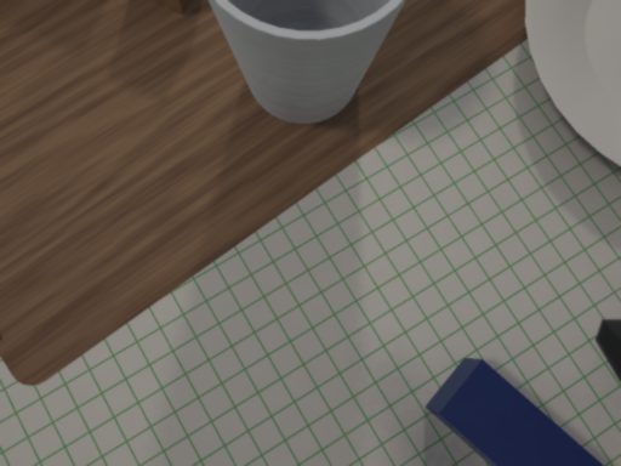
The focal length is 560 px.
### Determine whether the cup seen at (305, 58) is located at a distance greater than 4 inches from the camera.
Yep

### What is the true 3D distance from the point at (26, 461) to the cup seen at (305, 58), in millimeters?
~215 millimeters

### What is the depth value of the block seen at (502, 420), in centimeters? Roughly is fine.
~24 centimeters

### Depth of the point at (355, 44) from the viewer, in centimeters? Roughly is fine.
~20 centimeters

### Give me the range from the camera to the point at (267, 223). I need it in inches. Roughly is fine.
~11 inches

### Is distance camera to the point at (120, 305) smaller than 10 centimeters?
Nope

